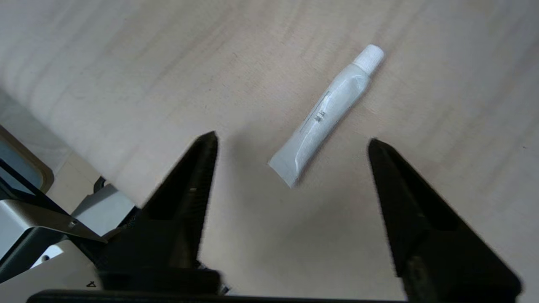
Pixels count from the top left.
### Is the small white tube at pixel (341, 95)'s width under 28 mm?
Yes.

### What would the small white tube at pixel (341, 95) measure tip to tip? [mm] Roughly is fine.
Best guess, 73 mm.

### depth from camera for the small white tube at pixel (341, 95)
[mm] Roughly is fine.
Its depth is about 121 mm.

